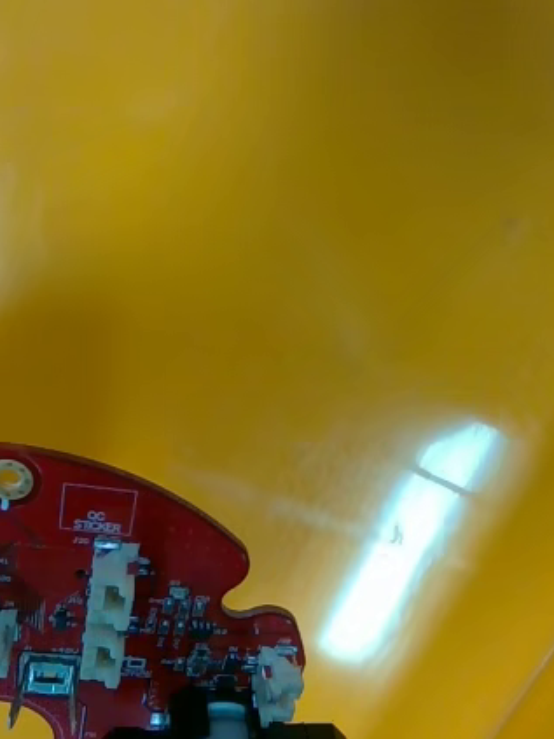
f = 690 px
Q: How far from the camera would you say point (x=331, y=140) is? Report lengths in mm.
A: 133 mm
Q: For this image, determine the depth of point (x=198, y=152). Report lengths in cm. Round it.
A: 13 cm
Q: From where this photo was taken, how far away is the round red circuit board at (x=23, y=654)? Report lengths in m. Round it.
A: 0.11 m
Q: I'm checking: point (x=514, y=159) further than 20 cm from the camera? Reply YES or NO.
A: NO
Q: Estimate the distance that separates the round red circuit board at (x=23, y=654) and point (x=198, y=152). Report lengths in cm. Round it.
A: 9 cm
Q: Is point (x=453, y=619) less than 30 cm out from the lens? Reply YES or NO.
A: YES
